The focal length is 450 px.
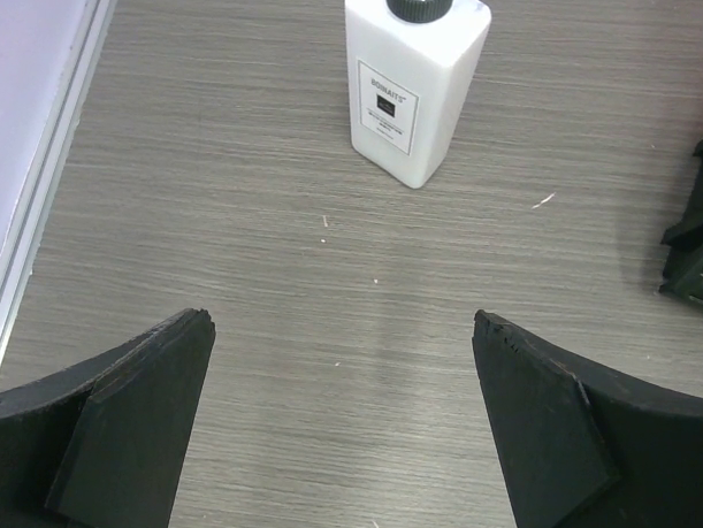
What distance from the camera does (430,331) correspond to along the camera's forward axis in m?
0.354

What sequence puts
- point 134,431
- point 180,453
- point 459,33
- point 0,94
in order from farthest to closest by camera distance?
point 0,94 > point 459,33 > point 180,453 > point 134,431

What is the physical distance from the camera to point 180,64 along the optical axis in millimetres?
433

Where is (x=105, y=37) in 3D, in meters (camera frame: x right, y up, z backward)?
(-0.244, 0.225, -0.445)

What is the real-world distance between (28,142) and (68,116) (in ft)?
0.139

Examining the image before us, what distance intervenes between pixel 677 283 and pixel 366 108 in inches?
10.12

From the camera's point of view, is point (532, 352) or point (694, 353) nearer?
point (532, 352)

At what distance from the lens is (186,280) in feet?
1.217

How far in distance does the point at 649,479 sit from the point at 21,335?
43.1 cm

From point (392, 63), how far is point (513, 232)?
0.183 meters

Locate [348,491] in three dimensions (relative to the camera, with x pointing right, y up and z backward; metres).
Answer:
(-0.002, -0.165, -0.323)

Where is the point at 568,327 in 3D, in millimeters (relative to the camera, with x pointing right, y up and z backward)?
(171, -50, -352)

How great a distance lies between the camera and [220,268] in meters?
0.373

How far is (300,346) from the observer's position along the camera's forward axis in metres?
0.353

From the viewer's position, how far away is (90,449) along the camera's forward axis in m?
0.079

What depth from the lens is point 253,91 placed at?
42.1 cm

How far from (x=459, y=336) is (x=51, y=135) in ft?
1.339

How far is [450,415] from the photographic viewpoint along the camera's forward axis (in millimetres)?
335

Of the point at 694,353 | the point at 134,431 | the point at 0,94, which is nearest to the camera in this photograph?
the point at 134,431

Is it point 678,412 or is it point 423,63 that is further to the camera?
point 423,63

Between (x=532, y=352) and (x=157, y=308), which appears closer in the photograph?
(x=532, y=352)

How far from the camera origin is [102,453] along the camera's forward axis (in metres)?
0.083

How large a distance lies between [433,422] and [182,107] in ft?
1.156
